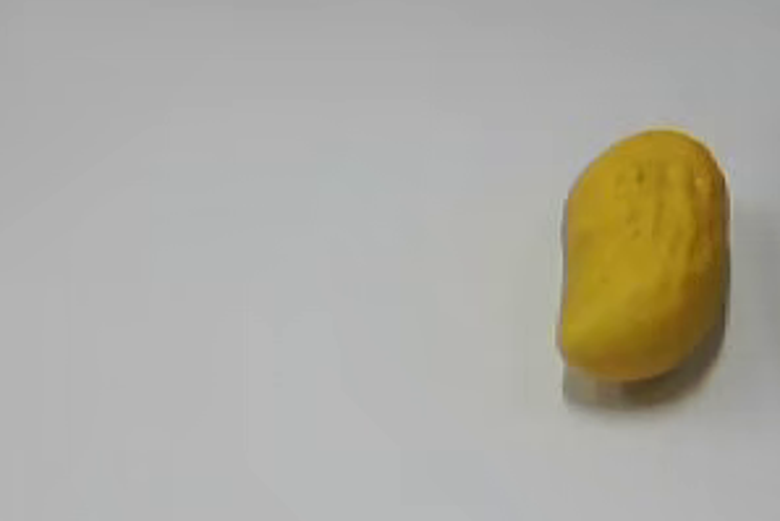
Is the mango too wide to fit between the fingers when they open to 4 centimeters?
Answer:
Yes
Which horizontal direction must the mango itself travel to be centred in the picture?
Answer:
left
